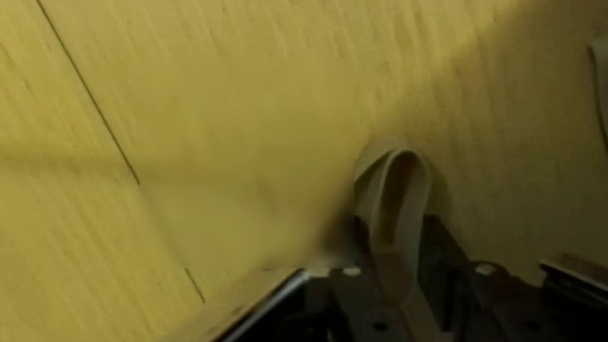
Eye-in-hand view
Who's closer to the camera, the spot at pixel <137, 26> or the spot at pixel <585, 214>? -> the spot at pixel <137, 26>
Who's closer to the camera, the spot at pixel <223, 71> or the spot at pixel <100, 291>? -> the spot at pixel <223, 71>
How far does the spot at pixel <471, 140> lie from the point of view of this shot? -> 17.3 cm
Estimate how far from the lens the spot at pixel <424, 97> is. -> 16.8 cm
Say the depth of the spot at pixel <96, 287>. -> 18.7 cm
